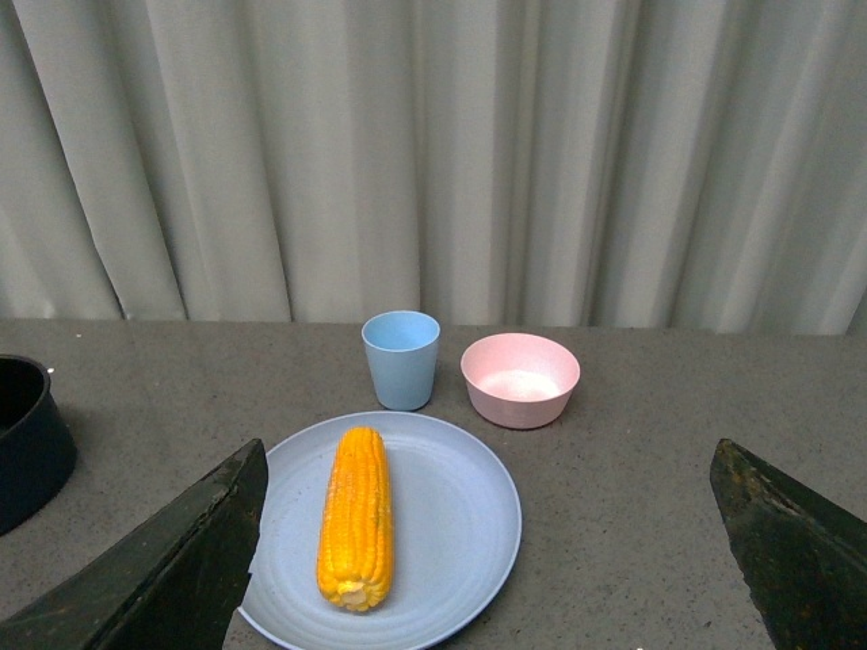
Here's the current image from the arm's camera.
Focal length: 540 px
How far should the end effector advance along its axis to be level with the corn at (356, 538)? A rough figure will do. It's 17 cm.
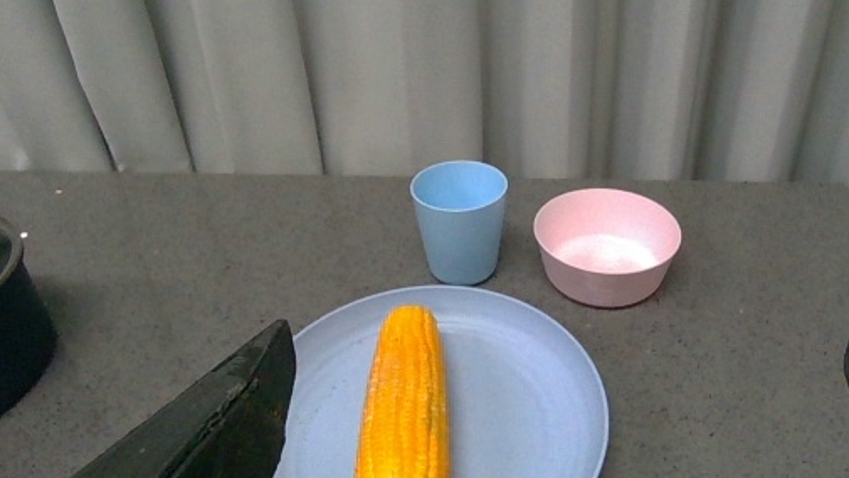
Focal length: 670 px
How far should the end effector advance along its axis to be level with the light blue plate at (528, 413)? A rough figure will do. It's 22 cm.
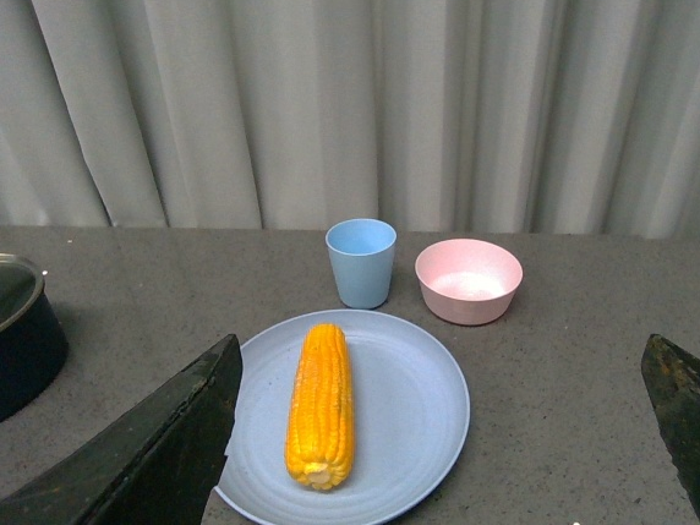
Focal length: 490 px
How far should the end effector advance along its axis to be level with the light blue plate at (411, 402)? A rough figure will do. It's 23 cm.
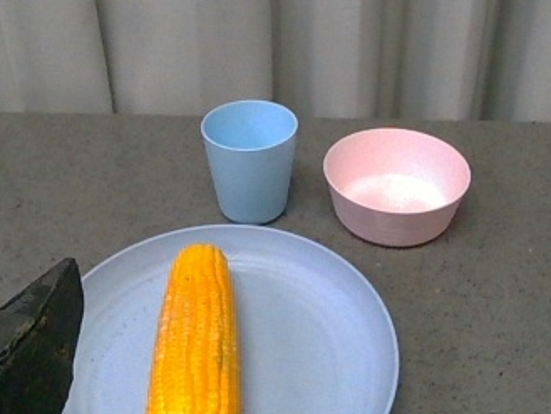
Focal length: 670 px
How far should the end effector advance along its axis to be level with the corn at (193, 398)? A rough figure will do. It's 16 cm.
